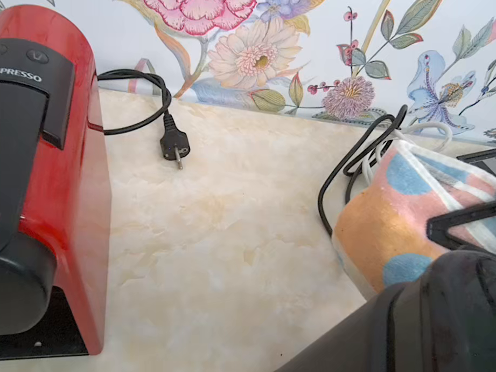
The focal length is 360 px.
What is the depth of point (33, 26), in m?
0.25
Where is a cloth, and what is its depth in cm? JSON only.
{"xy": [424, 185], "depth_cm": 28.2}
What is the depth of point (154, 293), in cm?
36.7
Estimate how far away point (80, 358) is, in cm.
31.7
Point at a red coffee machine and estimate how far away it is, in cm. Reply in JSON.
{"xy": [7, 214], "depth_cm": 16.0}
